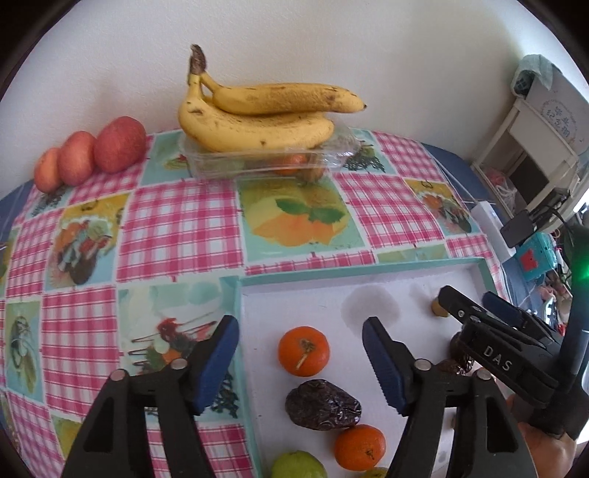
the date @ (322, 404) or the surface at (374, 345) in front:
the surface at (374, 345)
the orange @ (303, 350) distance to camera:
131 millimetres
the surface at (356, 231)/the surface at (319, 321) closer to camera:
the surface at (319, 321)
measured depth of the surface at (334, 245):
204 millimetres
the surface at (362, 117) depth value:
330 millimetres
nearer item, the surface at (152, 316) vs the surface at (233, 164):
the surface at (152, 316)
